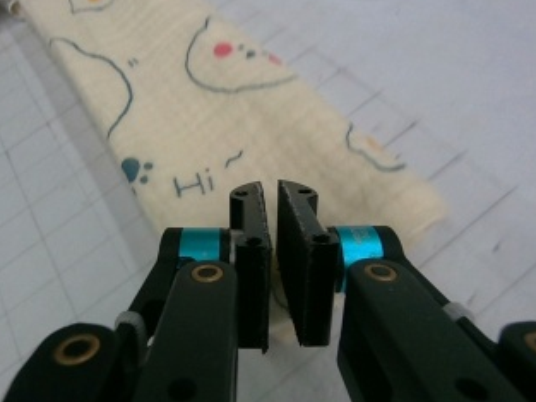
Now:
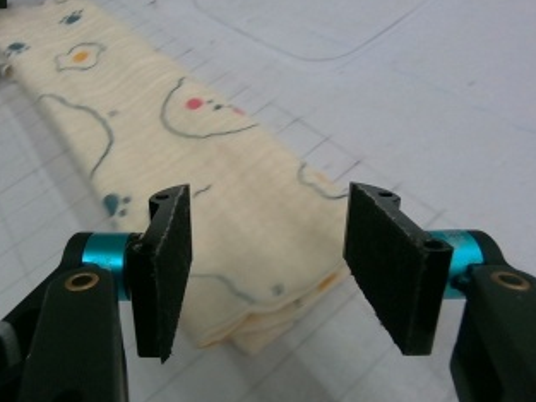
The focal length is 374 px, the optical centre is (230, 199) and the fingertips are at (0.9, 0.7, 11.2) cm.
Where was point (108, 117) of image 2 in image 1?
[127, 67]
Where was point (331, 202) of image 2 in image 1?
[385, 174]
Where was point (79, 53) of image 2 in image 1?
out of view
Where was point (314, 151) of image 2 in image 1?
[361, 109]
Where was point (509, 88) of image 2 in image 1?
out of view
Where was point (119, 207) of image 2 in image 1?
[139, 173]
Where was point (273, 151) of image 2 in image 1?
[314, 109]
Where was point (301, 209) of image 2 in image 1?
[348, 181]
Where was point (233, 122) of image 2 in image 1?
[268, 73]
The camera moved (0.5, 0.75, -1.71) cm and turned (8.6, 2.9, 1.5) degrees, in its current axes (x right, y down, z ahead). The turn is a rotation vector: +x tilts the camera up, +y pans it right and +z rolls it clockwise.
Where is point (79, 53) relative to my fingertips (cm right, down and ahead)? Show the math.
In image 1: out of view, so can't triangulate
Estimated depth ≈ 22.6 cm
Right of the camera = (x - centre x) × depth / focal length = (79 - 230) × 22.6 / 374 = -9.1 cm
Down from the camera = (y - centre y) × depth / focal length = (53 - 199) × 22.6 / 374 = -8.8 cm
From the fingertips = (right, down, depth) - fingertips = (-9.1, -8.8, 22.6) - (0.9, 0.7, 11.2) = (-10.0, -9.5, 11.4) cm
If I closed now, would that point be between the fingertips? no
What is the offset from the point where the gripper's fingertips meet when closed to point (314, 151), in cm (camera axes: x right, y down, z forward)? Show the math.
In image 1: (361, 109)
Lens distortion: small
With the camera's turn undone = (361, 109) rotated by (-8.6, -2.9, -1.5) degrees = (336, 165)
Disparity in x = 336 - 314 = 22 px
Pixels from centre = 336 - 230 = 106 px
Depth = (focal length × move right - pixels from centre × move ahead) / disparity = (374 × 0.5 - 106 × (-1.71)) / 22 = (187 - (-181.26)) / 22 = 368.26 / 22 = 16.7 cm
Right of the camera = (x - centre x) × depth / focal length = (314 - 230) × 16.7 / 374 = 3.8 cm
Down from the camera = (y - centre y) × depth / focal length = (151 - 199) × 16.7 / 374 = -2.1 cm
From the fingertips = (right, down, depth) - fingertips = (3.8, -2.1, 16.7) - (0.9, 0.7, 11.2) = (2.9, -2.8, 5.5) cm
If I closed now, would that point be between the fingertips? no
